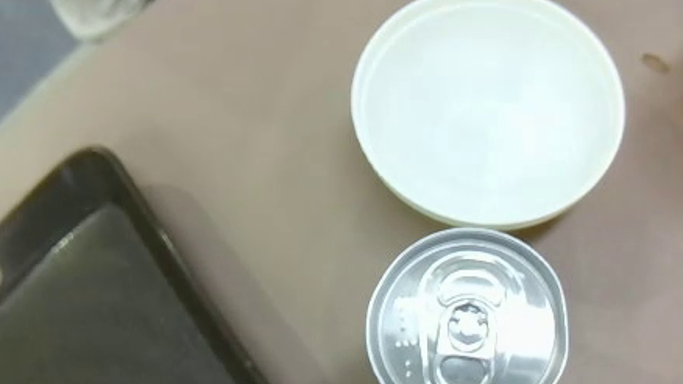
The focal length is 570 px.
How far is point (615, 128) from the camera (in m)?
0.200
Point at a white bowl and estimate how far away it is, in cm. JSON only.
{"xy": [488, 99], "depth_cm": 21.6}
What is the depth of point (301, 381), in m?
0.250
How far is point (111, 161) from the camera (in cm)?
26.1
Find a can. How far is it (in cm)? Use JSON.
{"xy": [467, 328], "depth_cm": 13.3}
